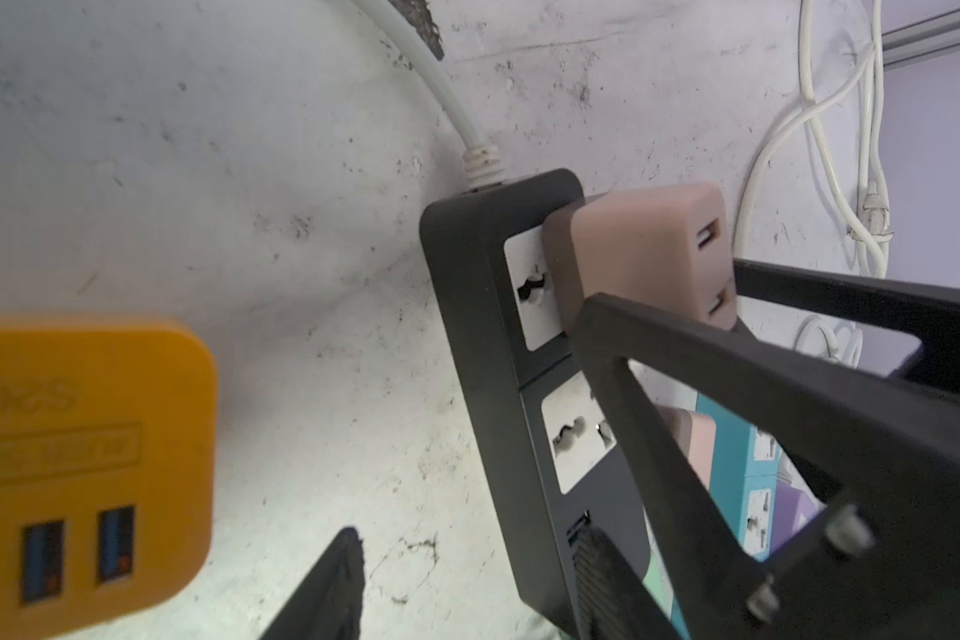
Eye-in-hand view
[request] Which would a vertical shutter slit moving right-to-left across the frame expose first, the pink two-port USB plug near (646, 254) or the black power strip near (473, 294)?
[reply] The pink two-port USB plug
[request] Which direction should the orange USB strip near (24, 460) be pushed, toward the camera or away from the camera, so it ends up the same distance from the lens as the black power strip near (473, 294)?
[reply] Away from the camera
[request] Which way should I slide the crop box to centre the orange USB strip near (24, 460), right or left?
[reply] Left
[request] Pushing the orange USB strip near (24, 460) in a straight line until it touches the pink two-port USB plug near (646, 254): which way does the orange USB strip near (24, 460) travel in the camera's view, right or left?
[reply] Right
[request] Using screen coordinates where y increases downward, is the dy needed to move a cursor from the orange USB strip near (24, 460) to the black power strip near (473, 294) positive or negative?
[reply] Negative
